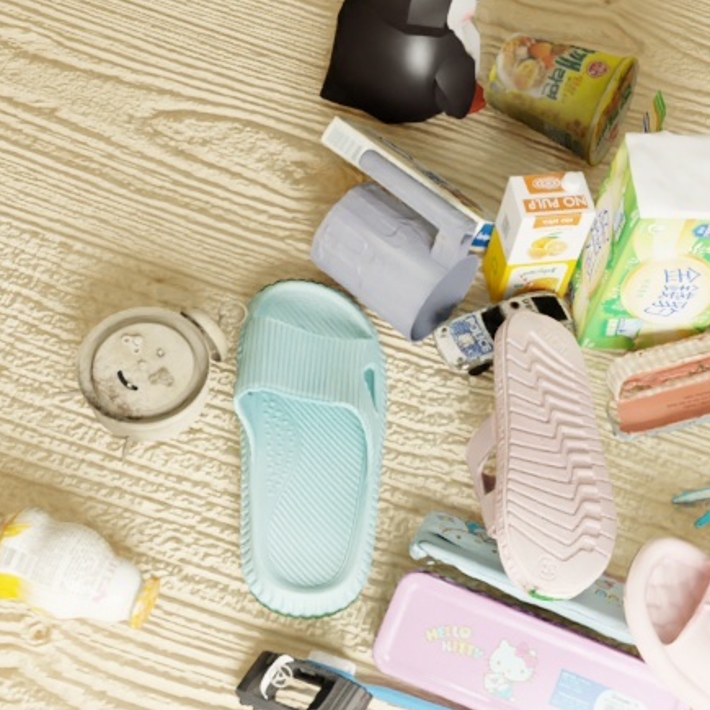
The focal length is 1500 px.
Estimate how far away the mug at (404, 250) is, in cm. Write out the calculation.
Edges: (329, 210), (456, 308)
Actual span across the view ~ 12.2 cm
Span in pixels = sqrt((456 - 329)**2 + (308 - 210)**2) = 160 px
Depth = focal length * actual span / span in pixels = 1500 * 12.2 / 160 = 114.4 cm
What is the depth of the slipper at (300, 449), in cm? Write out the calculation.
Edges: (309, 281), (309, 617)
Actual span across the view ~ 23.9 cm
Span in pixels = 617 - 281 = 336 px
Depth = focal length * actual span / span in pixels = 1500 * 23.9 / 336 = 106.7 cm
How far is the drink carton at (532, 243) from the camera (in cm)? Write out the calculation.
Edges: (550, 172), (510, 296)
Actual span across the view ~ 10.1 cm
Span in pixels = sqrt((550 - 510)**2 + (296 - 172)**2) = 130 px
Depth = focal length * actual span / span in pixels = 1500 * 10.1 / 130 = 116.5 cm
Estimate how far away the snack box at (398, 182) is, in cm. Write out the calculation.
Edges: (329, 121), (490, 240)
Actual span across the view ~ 16.0 cm
Span in pixels = sqrt((490 - 329)**2 + (240 - 121)**2) = 200 px
Depth = focal length * actual span / span in pixels = 1500 * 16.0 / 200 = 120.0 cm
